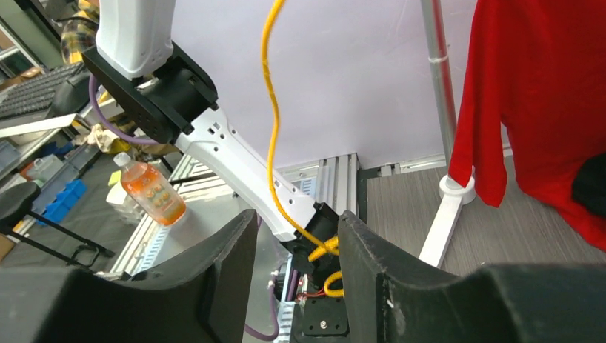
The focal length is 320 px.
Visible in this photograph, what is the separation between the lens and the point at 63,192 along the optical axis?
305.5cm

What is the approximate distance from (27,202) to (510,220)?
224.7 centimetres

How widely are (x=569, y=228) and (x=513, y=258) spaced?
0.091m

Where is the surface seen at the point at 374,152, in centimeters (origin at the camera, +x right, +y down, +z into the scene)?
(16.5, -4.4, 74.3)

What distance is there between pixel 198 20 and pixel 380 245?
629 mm

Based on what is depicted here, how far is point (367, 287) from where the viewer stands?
0.260 ft

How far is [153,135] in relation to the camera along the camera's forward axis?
0.388m

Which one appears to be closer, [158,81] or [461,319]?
[461,319]

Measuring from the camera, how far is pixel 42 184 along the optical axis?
3037 mm

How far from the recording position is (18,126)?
574 mm

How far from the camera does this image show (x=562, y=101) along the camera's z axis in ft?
1.180

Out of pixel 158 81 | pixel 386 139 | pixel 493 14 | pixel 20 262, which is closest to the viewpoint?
pixel 493 14

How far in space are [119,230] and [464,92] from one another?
8.797 ft

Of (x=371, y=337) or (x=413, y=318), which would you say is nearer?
(x=413, y=318)

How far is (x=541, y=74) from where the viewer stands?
0.333m

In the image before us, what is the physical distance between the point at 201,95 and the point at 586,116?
18.17 inches

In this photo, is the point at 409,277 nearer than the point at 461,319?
No

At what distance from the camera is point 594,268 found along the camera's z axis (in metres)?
0.034

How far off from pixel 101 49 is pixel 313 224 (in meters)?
0.314

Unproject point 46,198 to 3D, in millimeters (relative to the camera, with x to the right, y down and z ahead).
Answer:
(-2437, 254, 2998)

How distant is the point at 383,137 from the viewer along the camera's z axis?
71.2 centimetres

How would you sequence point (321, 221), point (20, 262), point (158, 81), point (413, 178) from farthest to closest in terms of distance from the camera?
point (20, 262) > point (413, 178) > point (321, 221) > point (158, 81)

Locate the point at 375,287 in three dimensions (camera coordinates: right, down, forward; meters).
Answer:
(0.016, 0.026, 0.071)
